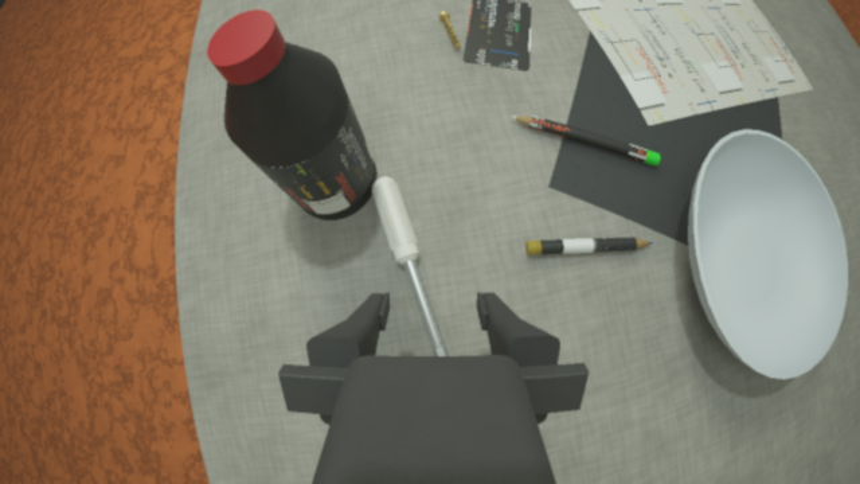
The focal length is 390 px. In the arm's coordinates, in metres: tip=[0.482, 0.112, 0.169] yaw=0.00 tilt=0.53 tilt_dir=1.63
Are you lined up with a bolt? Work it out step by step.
Bolt: pixel (449, 28)
Where the gripper would land: (437, 310)
Offset right in the picture ≈ 0.012 m
Offset up in the picture ≈ 0.224 m
Picture right, in the arm's axes = (cos(yaw), sin(yaw)) = (cos(0.00), sin(0.00)) = (1.000, 0.000)
Picture up, in the arm's axes = (-sin(yaw), cos(yaw)) = (0.000, 1.000)
Move = offset right · picture right + offset up · picture up = 0.012 · (1.000, 0.000) + 0.224 · (0.000, 1.000) = (0.012, 0.224) m
Goal = tip + move = (0.482, 0.112) + (0.012, 0.224) = (0.494, 0.336) m
Distance to move = √(0.012² + 0.224²) = 0.224 m
Lined up (within 0.02 m)? 0.224 ≥ 0.02, so no
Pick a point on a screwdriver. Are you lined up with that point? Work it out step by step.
Screwdriver: pixel (406, 253)
Where the gripper would land: (437, 310)
Offset right in the picture ≈ -0.018 m
Offset up in the picture ≈ 0.034 m
Picture right, in the arm's axes = (cos(yaw), sin(yaw)) = (cos(0.00), sin(0.00)) = (1.000, 0.000)
Picture up, in the arm's axes = (-sin(yaw), cos(yaw)) = (0.000, 1.000)
Move = offset right · picture right + offset up · picture up = -0.018 · (1.000, 0.000) + 0.034 · (0.000, 1.000) = (-0.018, 0.034) m
Goal = tip + move = (0.482, 0.112) + (-0.018, 0.034) = (0.464, 0.146) m
Distance to move = √((-0.018)² + 0.034²) = 0.038 m
Lined up (within 0.02 m)? 0.038 ≥ 0.02, so no
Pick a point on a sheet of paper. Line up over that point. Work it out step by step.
Sheet of paper: pixel (692, 54)
Where the gripper would land: (437, 310)
Offset right in the picture ≈ 0.250 m
Offset up in the picture ≈ 0.227 m
Picture right, in the arm's axes = (cos(yaw), sin(yaw)) = (cos(0.00), sin(0.00)) = (1.000, 0.000)
Picture up, in the arm's axes = (-sin(yaw), cos(yaw)) = (0.000, 1.000)
Move = offset right · picture right + offset up · picture up = 0.250 · (1.000, 0.000) + 0.227 · (0.000, 1.000) = (0.250, 0.227) m
Goal = tip + move = (0.482, 0.112) + (0.250, 0.227) = (0.732, 0.339) m
Distance to move = √(0.250² + 0.227²) = 0.338 m
Lined up to begin with (within 0.02 m)? 0.338 ≥ 0.02, so no
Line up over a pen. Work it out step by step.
Pen: pixel (583, 245)
Where the gripper would land: (437, 310)
Offset right in the picture ≈ 0.096 m
Offset up in the picture ≈ 0.039 m
Picture right, in the arm's axes = (cos(yaw), sin(yaw)) = (cos(0.00), sin(0.00)) = (1.000, 0.000)
Picture up, in the arm's axes = (-sin(yaw), cos(yaw)) = (0.000, 1.000)
Move = offset right · picture right + offset up · picture up = 0.096 · (1.000, 0.000) + 0.039 · (0.000, 1.000) = (0.096, 0.039) m
Goal = tip + move = (0.482, 0.112) + (0.096, 0.039) = (0.578, 0.151) m
Distance to move = √(0.096² + 0.039²) = 0.104 m
Lined up to begin with (within 0.02 m)? 0.104 ≥ 0.02, so no
